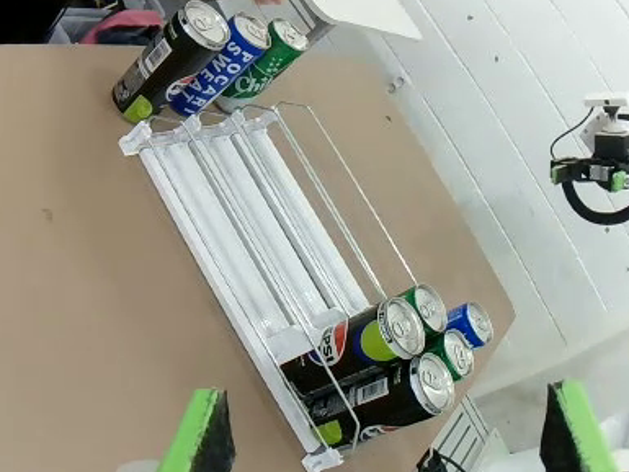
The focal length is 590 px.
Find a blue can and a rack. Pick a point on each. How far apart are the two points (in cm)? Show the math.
Blue can: at (252, 40), depth ≈ 59.1 cm
Rack: at (276, 271), depth ≈ 63.4 cm
Difference in the image plane ≈ 24.2 cm
Depth difference = 63.4 − 59.1 = 4.3 cm
Distance = √(difference in the image plane² + depth difference²) = √(24.2² + 4.3²) = 24.6 cm
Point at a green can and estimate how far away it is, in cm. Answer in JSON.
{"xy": [288, 48], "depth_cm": 65.0}
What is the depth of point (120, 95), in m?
0.579
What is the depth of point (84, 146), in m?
0.536
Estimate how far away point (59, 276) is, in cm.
45.2
